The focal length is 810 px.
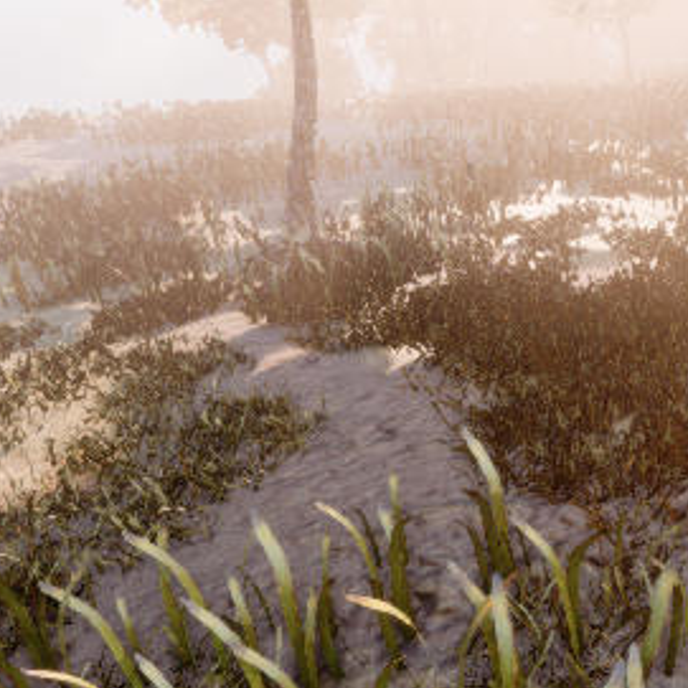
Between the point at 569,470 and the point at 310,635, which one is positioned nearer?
the point at 310,635

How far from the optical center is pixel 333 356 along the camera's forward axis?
11740 millimetres

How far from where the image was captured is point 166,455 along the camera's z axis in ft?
30.1

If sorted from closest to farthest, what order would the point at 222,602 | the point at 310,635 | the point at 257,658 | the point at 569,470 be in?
the point at 257,658, the point at 310,635, the point at 222,602, the point at 569,470

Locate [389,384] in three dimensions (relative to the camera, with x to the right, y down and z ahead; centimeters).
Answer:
(59, 55, 1004)

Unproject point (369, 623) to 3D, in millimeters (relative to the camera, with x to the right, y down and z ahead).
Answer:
(164, 1807, 5023)

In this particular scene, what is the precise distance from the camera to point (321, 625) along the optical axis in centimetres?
438

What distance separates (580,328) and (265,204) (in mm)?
17310

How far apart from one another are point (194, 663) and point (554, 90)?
40284mm

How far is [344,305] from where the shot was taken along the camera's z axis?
13315 mm

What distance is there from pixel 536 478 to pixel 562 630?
177 centimetres

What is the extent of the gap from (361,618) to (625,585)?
1713 millimetres

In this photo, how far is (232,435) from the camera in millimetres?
8754

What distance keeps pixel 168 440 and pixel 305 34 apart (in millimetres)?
10896

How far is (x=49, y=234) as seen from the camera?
77.0 ft

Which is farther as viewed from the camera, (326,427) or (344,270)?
(344,270)

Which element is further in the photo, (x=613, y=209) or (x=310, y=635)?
(x=613, y=209)

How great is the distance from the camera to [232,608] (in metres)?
5.62

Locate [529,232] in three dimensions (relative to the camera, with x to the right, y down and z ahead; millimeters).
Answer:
(4053, -2277, 17869)

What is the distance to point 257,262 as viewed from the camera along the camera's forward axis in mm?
18432

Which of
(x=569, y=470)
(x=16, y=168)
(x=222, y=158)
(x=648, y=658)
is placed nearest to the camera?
(x=648, y=658)

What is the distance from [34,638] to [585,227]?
14909 millimetres

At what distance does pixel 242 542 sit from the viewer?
261 inches
